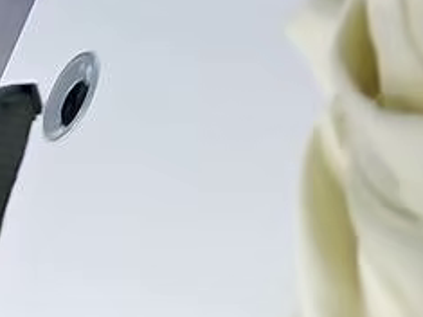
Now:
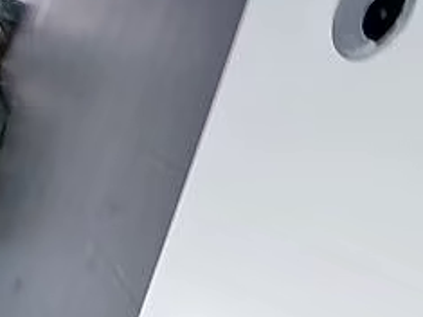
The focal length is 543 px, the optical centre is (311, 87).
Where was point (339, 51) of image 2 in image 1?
[44, 128]
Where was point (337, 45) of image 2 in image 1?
[44, 126]
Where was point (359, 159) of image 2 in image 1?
[30, 232]
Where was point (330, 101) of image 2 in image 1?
[29, 178]
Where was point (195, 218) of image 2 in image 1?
out of view
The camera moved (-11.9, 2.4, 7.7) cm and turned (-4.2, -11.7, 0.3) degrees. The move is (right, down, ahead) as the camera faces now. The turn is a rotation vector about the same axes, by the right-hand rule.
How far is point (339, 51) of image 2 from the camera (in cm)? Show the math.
Match in image 1: (44, 128)
Lens distortion: small
Corrected for the turn = (44, 128) rotated by (4.2, 11.7, -0.3) degrees = (171, 87)
Shift in x = 171 - 339 = -168 px
Pixels from centre = 171 - 311 = -140 px
Depth = (focal length * move right - pixels from centre * move ahead) / shift = (543 * (-11.9) - (-140) * 7.7) / (-168) = (-6461.7 - (-1078)) / (-168) = -5383.7 / (-168) = 32.0 cm
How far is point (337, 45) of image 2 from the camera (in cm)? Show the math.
Match in image 1: (44, 126)
Lens distortion: small
Corrected for the turn = (44, 126) rotated by (4.2, 11.7, -0.3) degrees = (171, 86)
Shift in x = 171 - 337 = -166 px
Pixels from centre = 171 - 311 = -140 px
Depth = (focal length * move right - pixels from centre * move ahead) / shift = (543 * (-11.9) - (-140) * 7.7) / (-166) = (-6461.7 - (-1078)) / (-166) = -5383.7 / (-166) = 32.4 cm
